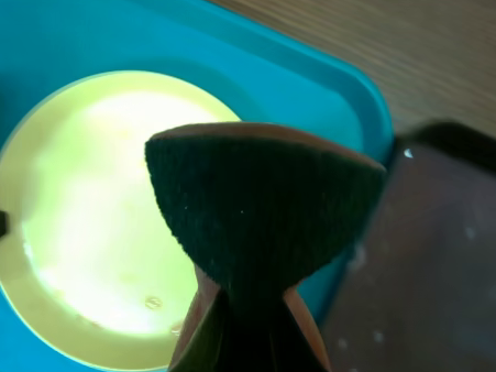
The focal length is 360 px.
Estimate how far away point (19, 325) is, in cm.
24.3
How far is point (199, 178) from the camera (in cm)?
7.7
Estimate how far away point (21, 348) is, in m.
0.24
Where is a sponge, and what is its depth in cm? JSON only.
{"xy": [266, 192], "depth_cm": 7.4}
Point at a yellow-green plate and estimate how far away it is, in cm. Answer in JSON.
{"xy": [92, 265], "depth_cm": 23.7}
